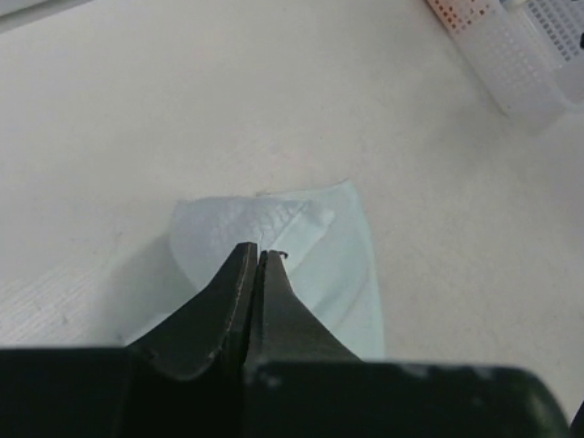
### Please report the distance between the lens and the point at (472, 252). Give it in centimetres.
It's roughly 64.0 cm from the lens.

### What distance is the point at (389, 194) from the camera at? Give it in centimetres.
60.4 cm.

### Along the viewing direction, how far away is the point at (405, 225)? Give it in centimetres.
The camera is 60.2 cm from the point at (405, 225).

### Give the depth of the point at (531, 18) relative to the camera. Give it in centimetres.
I'd estimate 84.5 cm.

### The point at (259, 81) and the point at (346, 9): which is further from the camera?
That would be the point at (346, 9).

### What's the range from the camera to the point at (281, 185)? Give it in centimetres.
Looks like 53.7 cm.

